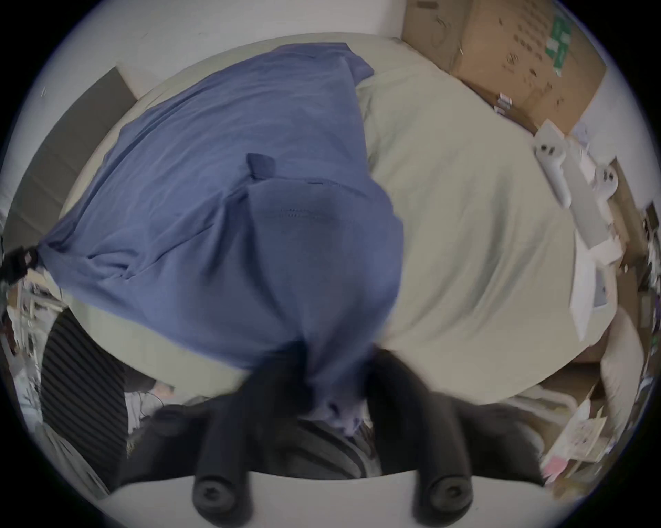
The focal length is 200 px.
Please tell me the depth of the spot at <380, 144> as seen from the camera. about 14.8 centimeters
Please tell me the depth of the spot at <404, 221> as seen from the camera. about 12.6 centimeters
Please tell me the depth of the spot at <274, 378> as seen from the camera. about 7.4 centimeters
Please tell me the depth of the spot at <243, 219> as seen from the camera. about 11.1 centimeters
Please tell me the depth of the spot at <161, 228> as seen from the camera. about 11.7 centimeters
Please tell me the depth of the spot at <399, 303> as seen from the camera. about 11.4 centimeters
